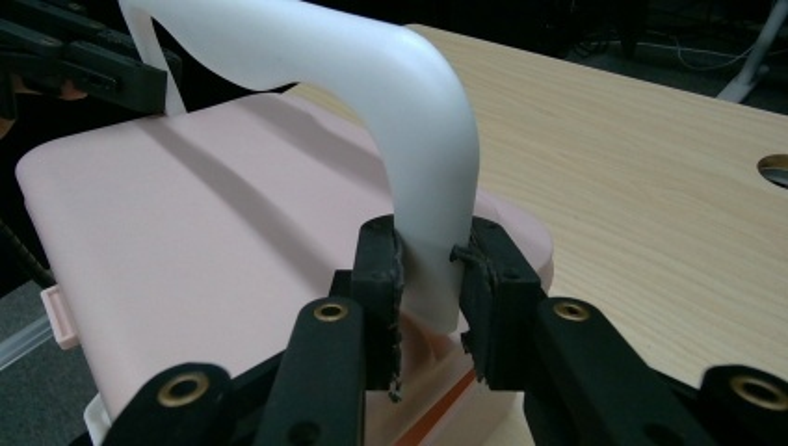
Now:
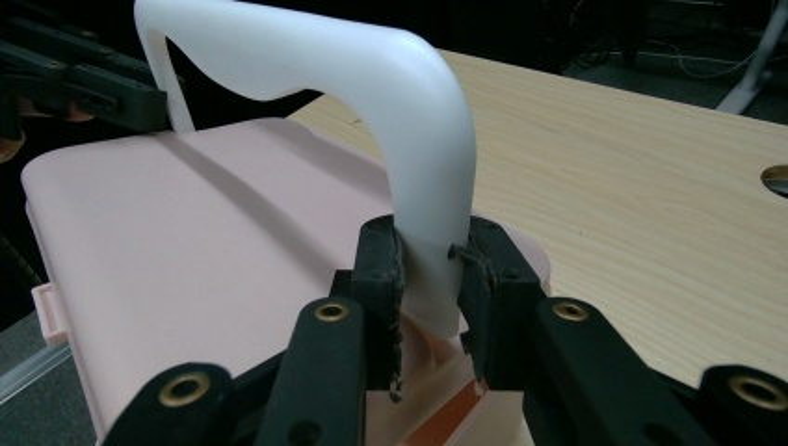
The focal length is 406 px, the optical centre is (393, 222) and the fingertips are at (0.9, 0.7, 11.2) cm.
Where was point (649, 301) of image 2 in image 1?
[642, 286]
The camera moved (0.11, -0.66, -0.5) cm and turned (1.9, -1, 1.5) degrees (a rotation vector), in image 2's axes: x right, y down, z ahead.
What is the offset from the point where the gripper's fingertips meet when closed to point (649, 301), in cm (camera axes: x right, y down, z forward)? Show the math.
Match in image 1: (642, 286)
Lens distortion: small
Without the rotation = (642, 286) rotated by (-1.9, 1, -1.5) degrees = (655, 294)
Parallax in y = 294 - 301 = -7 px, too small to triangulate
Estimated depth ≈ 29.9 cm
Right of the camera ≈ 19.1 cm
Down from the camera ≈ 5.9 cm
From the fingertips = (right, down, depth) - fingertips = (19.1, 5.9, 29.9) - (0.9, 0.7, 11.2) = (18.2, 5.2, 18.7) cm
Would closing now pinch that exact spot? no
